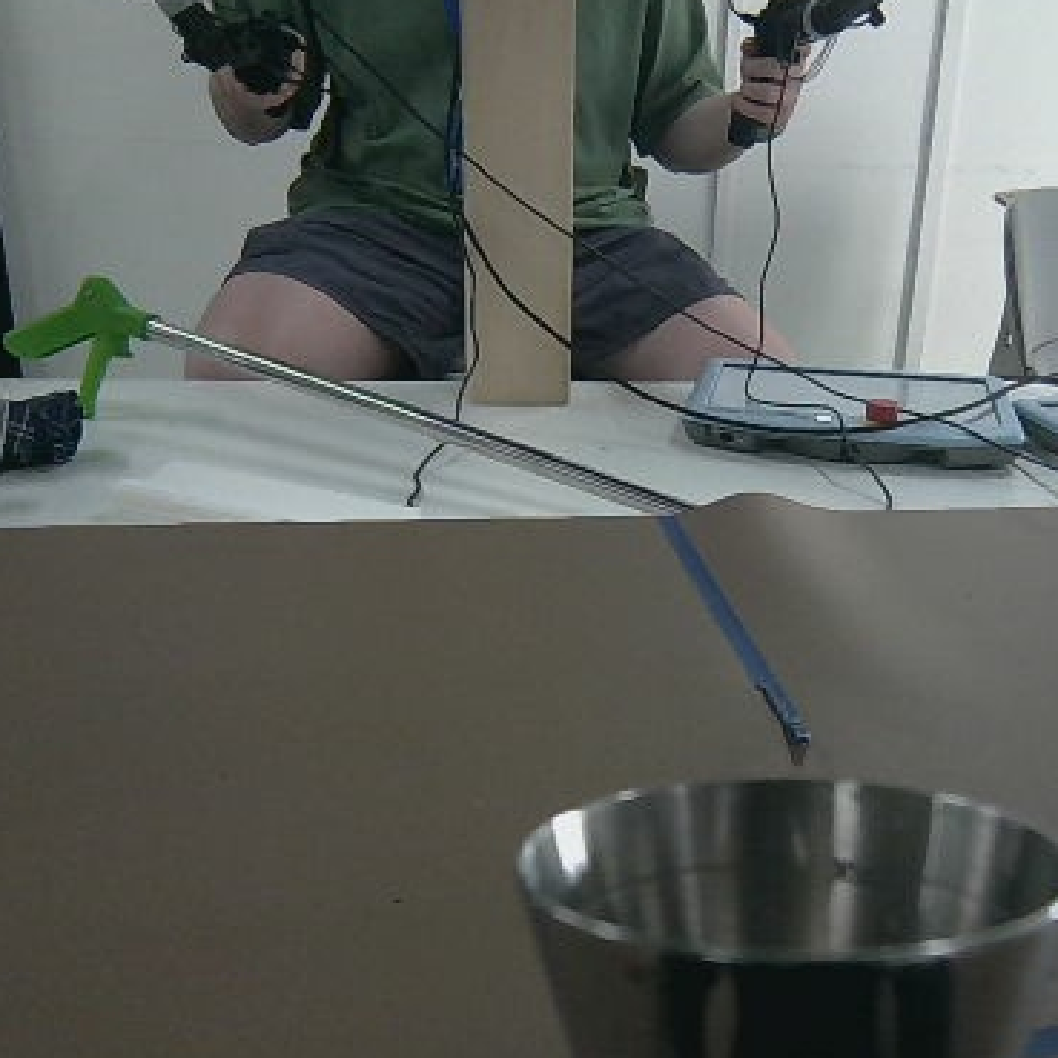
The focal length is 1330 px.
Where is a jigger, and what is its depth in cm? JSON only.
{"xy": [830, 1007], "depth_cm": 16.0}
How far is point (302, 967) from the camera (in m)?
0.353
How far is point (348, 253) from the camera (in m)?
1.451
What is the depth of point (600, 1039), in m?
0.173
